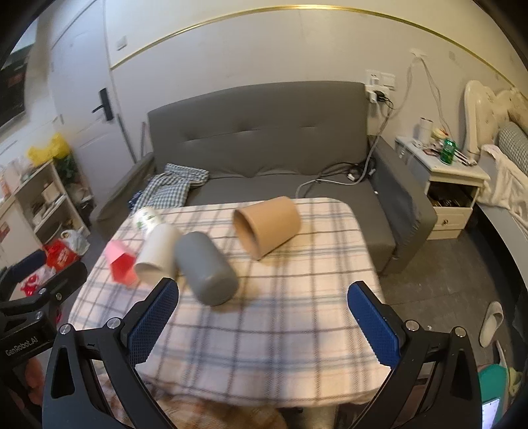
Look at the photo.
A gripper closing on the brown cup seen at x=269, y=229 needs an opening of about 3.0 inches.
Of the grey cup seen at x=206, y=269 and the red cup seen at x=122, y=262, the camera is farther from the red cup.
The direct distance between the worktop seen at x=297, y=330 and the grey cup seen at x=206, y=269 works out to 5.6 inches.
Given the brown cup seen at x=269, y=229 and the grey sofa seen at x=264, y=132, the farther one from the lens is the grey sofa.
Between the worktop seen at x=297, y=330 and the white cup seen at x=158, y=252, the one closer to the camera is the worktop.
